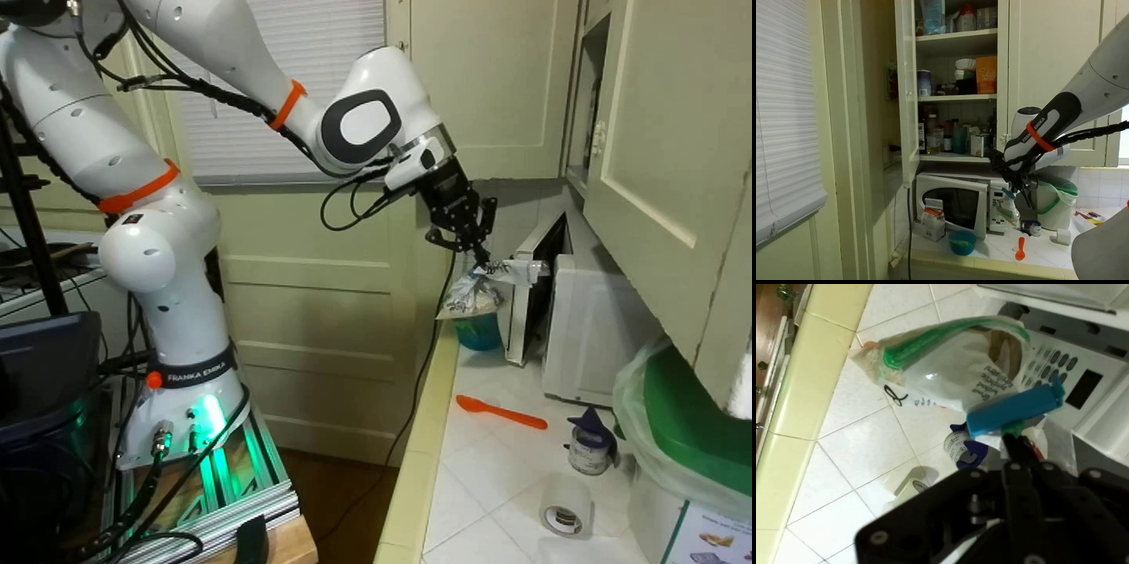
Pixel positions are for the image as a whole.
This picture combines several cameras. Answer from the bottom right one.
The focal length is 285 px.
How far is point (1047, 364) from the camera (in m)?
0.312
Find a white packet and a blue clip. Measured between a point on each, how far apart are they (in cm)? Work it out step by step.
White packet: at (960, 365), depth ≈ 15.4 cm
Blue clip: at (1015, 409), depth ≈ 15.8 cm
Difference in the image plane ≈ 3.8 cm
Depth difference = 15.8 - 15.4 = 0.4 cm
Straight-line distance = √(difference in the image plane² + depth difference²) = √(3.8² + 0.4²) = 3.8 cm
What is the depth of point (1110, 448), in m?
0.245
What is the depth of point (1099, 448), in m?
0.252
